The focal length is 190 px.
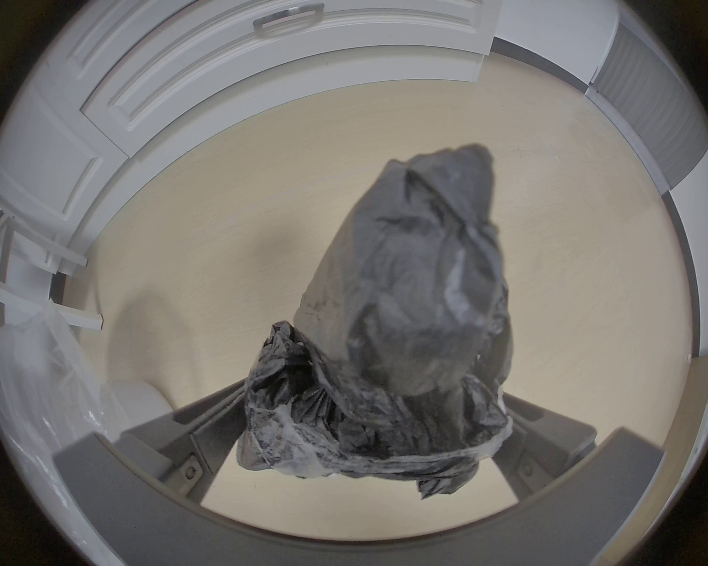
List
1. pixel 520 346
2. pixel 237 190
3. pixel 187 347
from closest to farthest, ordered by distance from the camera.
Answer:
pixel 520 346 < pixel 187 347 < pixel 237 190

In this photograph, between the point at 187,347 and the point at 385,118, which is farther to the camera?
the point at 385,118

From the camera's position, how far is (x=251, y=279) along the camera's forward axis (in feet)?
0.610

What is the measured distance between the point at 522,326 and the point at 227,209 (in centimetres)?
37.1

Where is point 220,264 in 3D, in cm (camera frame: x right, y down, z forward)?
(-15.6, -2.2, 19.5)

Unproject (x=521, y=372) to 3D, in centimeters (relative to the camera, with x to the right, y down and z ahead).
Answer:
(16.5, 8.7, 14.0)

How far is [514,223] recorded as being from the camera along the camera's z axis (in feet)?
0.585

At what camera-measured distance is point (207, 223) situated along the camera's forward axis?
0.214m

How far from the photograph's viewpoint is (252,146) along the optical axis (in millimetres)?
248

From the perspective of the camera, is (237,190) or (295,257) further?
(237,190)

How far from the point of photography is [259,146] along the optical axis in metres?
0.245

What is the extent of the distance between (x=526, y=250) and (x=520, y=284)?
43 millimetres

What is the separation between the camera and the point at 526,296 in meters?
0.158

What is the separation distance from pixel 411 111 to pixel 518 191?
0.208 metres

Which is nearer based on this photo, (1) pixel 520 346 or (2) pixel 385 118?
(1) pixel 520 346

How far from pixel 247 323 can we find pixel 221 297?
0.047m

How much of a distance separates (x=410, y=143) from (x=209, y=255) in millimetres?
299

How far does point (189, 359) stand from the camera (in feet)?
0.561

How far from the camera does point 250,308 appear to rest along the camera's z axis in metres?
0.178

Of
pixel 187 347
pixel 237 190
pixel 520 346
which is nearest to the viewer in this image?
pixel 520 346

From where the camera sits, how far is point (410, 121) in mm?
233

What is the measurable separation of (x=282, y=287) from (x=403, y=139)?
248mm

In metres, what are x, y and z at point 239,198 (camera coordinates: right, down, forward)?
(-0.151, -0.112, 0.218)
